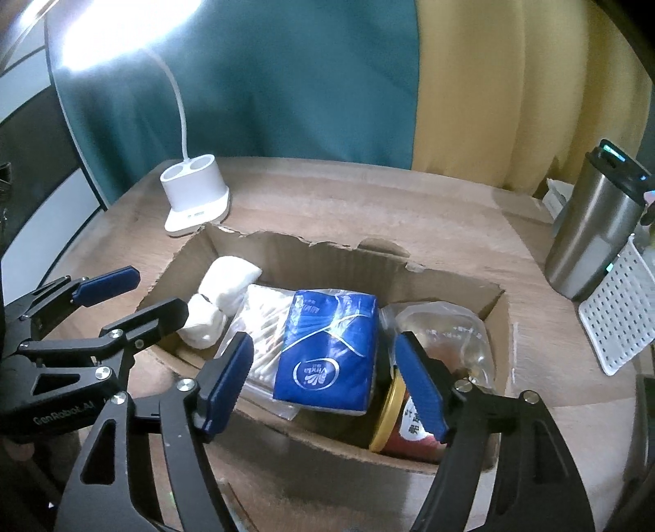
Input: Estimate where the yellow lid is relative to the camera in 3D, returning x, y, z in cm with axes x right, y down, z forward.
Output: (3.5, 7.2, 11.3)
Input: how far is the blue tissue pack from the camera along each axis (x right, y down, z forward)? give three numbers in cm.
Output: (0.1, 5.7, 13.5)
